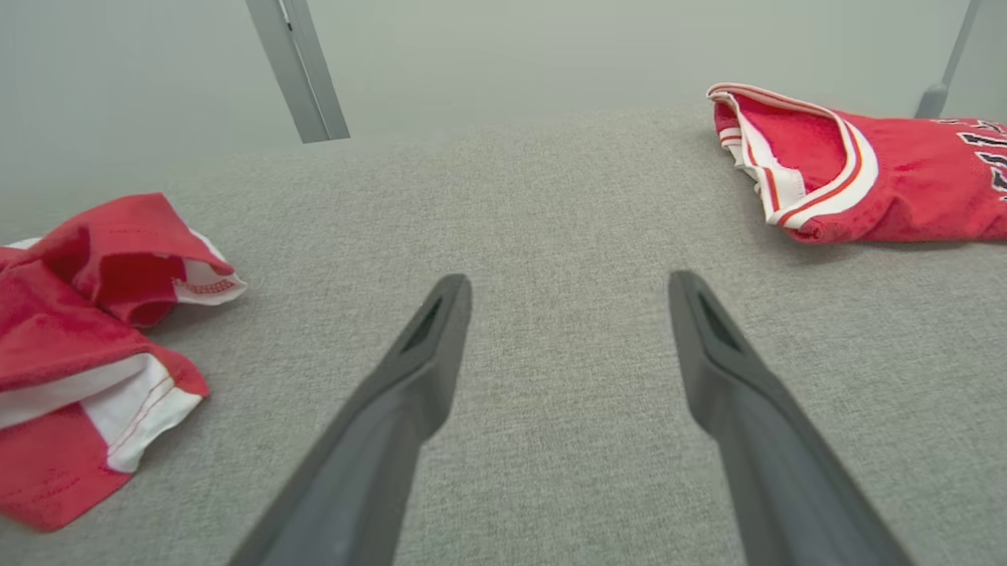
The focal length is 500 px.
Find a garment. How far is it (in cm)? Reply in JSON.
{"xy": [48, 393], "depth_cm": 17.8}
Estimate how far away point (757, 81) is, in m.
0.77
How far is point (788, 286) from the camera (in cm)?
24.2
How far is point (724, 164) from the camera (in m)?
0.34
